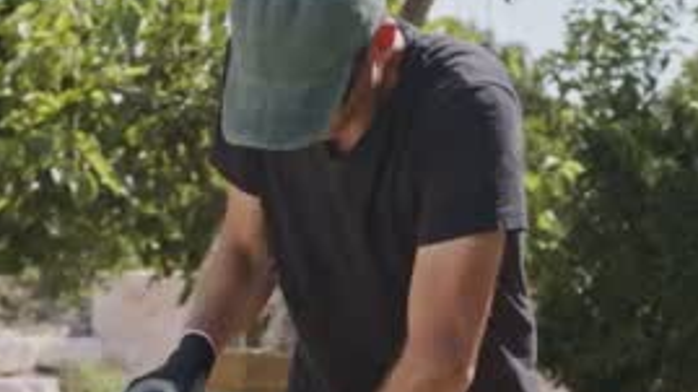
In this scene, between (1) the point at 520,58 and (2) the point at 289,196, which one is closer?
(2) the point at 289,196

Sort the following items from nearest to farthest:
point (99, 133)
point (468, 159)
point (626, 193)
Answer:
1. point (468, 159)
2. point (99, 133)
3. point (626, 193)

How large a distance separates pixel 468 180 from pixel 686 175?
30.4 ft

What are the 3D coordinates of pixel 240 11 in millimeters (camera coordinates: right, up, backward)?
(-162, 274, -3191)

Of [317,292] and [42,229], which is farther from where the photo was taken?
[42,229]

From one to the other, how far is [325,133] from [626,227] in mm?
9553

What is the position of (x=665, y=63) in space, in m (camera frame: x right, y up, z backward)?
(1.85, 0.77, -12.70)

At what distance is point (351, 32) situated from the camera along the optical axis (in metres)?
3.16

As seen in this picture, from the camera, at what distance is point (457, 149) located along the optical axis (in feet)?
10.7

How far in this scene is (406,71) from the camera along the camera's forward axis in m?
3.41

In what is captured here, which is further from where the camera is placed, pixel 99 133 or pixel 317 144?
pixel 99 133

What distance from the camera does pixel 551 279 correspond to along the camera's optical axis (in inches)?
499

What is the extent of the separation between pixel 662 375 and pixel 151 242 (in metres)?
3.09

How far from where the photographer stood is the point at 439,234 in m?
3.23

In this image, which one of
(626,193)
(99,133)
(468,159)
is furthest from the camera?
(626,193)

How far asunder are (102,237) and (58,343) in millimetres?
11332

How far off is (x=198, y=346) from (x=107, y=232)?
937cm

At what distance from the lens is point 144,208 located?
1150cm

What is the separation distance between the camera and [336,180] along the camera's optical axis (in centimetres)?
344

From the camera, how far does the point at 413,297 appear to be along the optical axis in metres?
3.23

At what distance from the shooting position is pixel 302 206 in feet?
11.6

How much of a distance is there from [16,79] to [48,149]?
724mm

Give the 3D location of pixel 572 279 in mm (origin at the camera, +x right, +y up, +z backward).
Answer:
(1322, -494, -12771)
